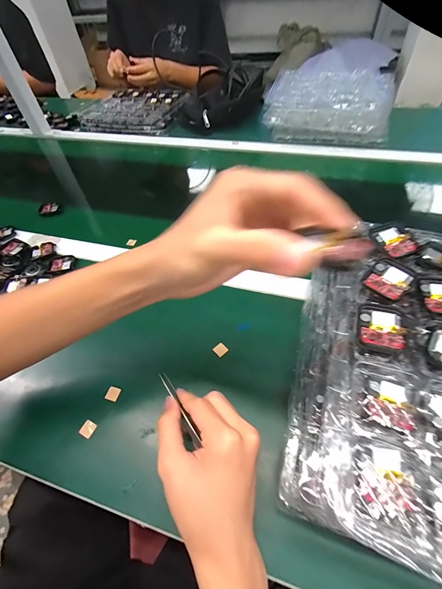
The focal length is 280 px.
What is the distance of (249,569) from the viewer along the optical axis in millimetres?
217

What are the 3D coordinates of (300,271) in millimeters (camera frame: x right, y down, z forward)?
(40, -12, 142)

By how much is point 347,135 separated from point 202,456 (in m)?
0.792

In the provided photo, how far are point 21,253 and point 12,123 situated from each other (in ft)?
2.504

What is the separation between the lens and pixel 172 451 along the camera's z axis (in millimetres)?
242

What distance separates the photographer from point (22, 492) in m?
0.422

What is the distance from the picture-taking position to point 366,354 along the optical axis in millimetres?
232

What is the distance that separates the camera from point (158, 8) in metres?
0.975

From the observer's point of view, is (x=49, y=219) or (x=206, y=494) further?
(x=49, y=219)

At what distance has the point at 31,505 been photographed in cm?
41.0

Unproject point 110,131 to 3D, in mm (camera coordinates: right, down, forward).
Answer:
(-324, -478, 825)

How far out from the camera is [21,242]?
1.663 feet

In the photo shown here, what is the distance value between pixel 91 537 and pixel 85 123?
99.1cm

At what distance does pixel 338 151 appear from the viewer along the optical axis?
0.713 metres

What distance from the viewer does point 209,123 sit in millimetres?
758

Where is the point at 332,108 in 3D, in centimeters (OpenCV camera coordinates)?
(25.9, -43.0, 65.0)

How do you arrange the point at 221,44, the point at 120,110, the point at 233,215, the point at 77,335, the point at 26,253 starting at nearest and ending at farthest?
the point at 233,215 < the point at 77,335 < the point at 26,253 < the point at 120,110 < the point at 221,44

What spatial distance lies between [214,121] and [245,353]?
2.190ft

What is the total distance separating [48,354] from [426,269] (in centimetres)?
37.8

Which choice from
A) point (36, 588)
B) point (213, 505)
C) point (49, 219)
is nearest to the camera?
point (213, 505)

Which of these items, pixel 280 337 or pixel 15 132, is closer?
pixel 280 337

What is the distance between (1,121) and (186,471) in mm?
1293

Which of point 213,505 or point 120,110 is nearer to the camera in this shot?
point 213,505
